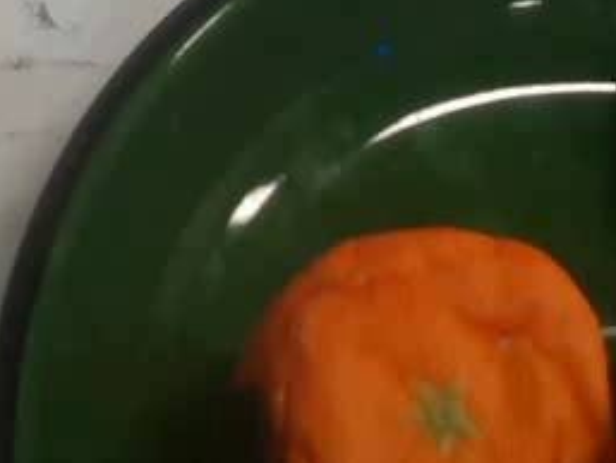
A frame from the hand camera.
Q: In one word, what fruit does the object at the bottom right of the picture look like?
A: Mandarin
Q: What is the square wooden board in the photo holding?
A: It's a round, glossy dish, not a square wooden board.
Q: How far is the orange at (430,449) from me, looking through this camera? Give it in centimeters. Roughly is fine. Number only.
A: 17
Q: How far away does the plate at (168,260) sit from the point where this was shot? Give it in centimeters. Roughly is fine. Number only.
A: 24
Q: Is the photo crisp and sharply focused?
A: No, the photo is blurry and soft, with bright glare in places.
